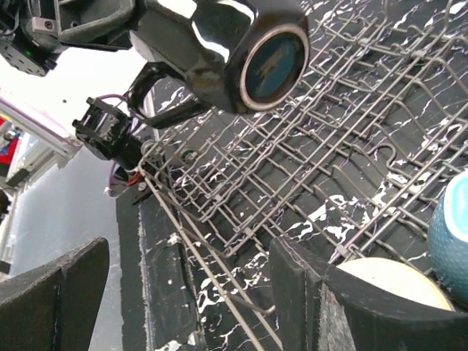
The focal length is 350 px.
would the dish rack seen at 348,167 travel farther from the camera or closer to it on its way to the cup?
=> Closer
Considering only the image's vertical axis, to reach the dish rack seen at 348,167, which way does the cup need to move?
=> Up
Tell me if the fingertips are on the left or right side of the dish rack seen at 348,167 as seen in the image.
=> Left
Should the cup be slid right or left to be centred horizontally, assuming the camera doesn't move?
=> Left
